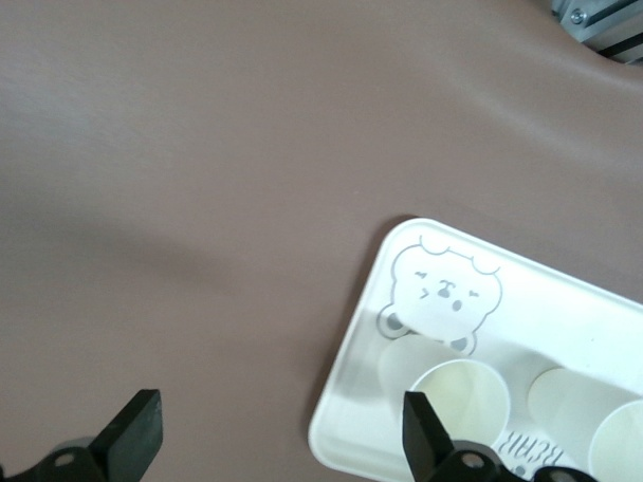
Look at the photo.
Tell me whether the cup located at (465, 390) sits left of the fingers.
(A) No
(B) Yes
A
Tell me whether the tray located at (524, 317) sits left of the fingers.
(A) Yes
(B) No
B
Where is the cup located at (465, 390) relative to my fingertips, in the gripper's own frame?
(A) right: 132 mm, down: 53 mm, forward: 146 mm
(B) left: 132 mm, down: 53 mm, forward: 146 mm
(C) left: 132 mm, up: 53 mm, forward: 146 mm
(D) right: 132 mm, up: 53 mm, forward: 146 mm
A
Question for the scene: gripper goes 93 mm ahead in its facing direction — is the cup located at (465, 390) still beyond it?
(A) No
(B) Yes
B
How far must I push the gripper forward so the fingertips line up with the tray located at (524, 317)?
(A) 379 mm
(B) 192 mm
B
